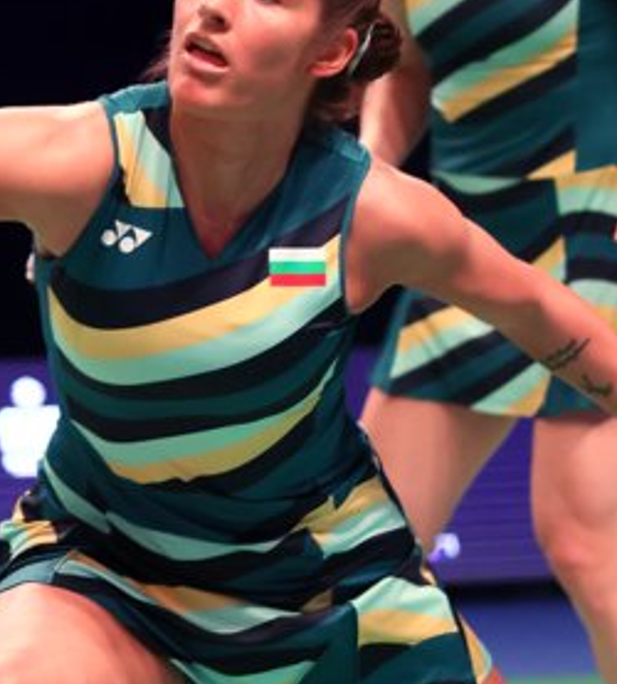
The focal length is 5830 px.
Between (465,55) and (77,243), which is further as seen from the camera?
(465,55)

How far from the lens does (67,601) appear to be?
6.45 meters

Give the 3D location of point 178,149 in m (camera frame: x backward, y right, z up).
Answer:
(-6.51, -0.14, 0.21)

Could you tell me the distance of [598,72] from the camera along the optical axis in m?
9.40

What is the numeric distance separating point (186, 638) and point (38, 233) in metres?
0.51

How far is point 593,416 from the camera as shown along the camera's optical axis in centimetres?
920

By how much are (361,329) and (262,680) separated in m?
17.1

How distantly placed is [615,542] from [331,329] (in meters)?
2.68

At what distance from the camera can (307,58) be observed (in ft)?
21.8

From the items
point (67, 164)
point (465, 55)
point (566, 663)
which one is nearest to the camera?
point (67, 164)

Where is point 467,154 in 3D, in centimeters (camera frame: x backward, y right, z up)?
(-953, 26, 31)

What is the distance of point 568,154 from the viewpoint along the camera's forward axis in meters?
9.35

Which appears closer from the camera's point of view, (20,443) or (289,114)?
(289,114)

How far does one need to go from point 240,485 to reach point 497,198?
116 inches

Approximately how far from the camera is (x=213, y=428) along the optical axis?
6.46 metres

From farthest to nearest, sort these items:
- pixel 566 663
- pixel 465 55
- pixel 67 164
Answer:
pixel 566 663 > pixel 465 55 > pixel 67 164

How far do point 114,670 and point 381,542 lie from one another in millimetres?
494

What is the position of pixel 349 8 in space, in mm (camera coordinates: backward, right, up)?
(-6709, 47, 383)

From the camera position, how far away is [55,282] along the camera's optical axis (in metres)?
6.51

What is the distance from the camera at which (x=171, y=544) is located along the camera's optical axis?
6.56 m

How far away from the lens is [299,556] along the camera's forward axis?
21.8ft

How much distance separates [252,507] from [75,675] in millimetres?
443

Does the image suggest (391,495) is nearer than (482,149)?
Yes
